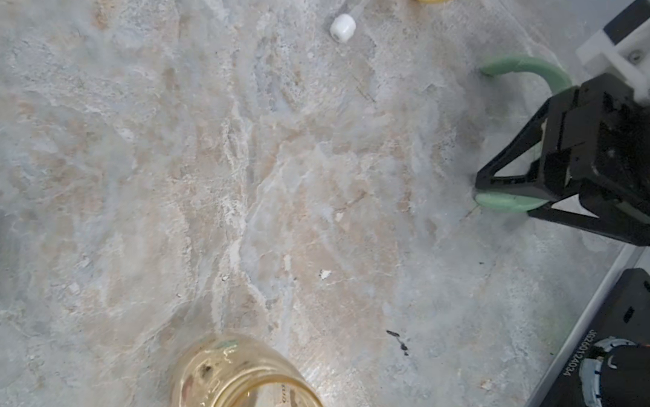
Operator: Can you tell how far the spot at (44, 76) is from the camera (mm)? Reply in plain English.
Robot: From where the picture was taken, the spot at (44, 76) is about 239 mm away.
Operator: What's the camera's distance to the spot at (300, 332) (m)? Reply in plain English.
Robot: Looking through the camera, the spot at (300, 332) is about 0.285 m away.
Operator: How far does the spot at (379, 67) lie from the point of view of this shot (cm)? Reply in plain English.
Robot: Relative to the camera, the spot at (379, 67) sits at a depth of 36.2 cm.
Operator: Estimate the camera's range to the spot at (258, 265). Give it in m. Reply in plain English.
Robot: The spot at (258, 265) sits 0.281 m from the camera.
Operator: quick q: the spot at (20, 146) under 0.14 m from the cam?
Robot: nope
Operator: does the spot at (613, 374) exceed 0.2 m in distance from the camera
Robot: yep
